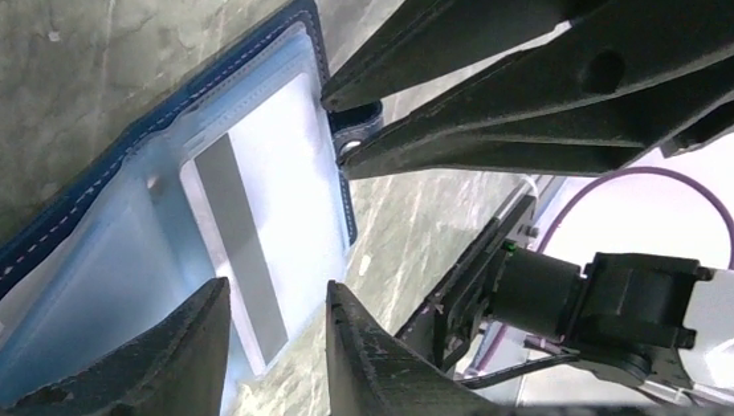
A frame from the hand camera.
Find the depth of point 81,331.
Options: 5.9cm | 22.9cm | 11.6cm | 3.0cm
11.6cm

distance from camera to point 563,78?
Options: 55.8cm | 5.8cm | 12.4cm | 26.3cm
12.4cm

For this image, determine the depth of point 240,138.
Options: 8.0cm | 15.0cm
15.0cm

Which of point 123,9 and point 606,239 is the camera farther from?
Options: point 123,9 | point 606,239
point 606,239

